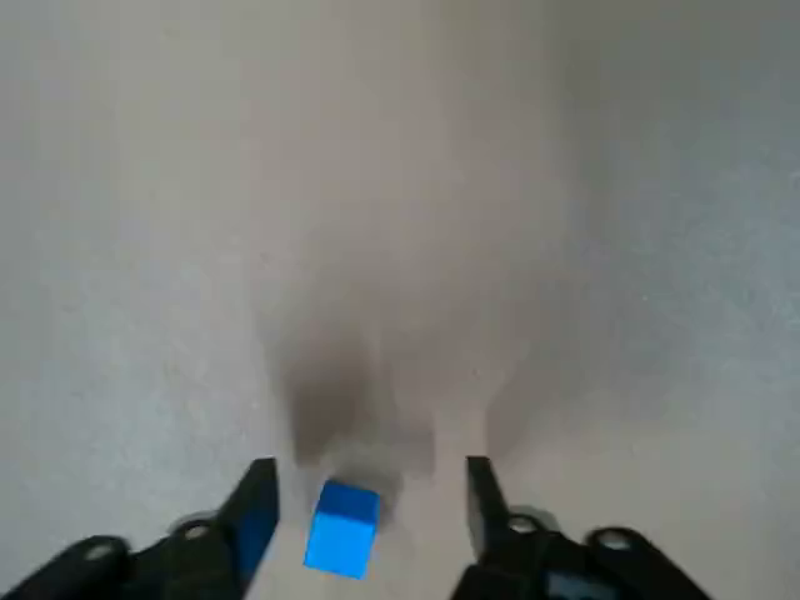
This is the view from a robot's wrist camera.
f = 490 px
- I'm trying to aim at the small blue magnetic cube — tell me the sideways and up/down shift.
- 0.9cm left and 1.2cm down.
